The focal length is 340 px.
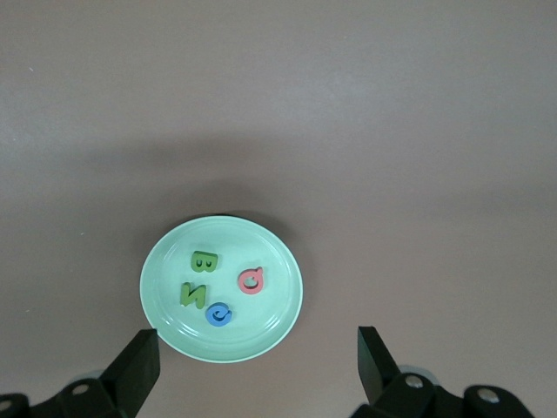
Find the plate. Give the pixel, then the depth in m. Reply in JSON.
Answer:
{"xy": [170, 306], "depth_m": 0.431}

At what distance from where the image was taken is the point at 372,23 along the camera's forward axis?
367mm

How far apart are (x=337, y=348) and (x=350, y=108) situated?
31.9cm

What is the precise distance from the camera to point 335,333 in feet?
1.51

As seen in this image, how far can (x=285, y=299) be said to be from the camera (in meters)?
0.43

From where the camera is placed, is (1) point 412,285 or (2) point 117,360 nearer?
(2) point 117,360

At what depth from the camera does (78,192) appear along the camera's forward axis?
399mm

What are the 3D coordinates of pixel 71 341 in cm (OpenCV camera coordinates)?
(-27.9, 17.6, 44.7)

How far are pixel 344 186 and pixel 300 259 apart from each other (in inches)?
4.20

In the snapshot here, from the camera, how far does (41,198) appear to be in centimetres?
39.9

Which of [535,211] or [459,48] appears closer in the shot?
[459,48]

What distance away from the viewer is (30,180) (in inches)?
15.48

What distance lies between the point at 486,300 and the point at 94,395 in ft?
1.62

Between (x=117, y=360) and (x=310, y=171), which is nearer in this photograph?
(x=117, y=360)

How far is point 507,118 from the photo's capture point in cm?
39.8

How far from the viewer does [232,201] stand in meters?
0.41

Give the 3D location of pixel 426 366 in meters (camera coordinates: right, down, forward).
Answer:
(0.209, 0.223, 0.479)

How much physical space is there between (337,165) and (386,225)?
0.10 metres
